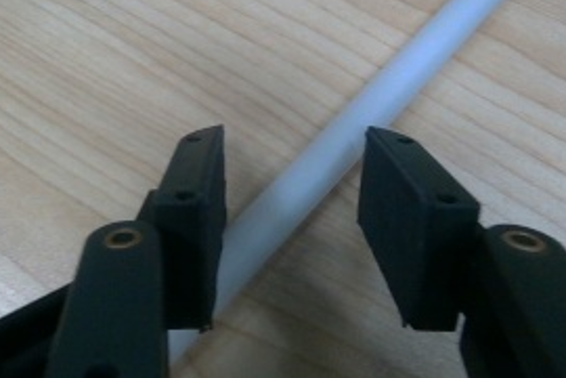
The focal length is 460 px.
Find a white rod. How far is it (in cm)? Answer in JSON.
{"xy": [281, 206], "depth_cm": 9.8}
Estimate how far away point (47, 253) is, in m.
0.109
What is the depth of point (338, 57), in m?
0.133
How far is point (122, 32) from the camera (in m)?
0.137
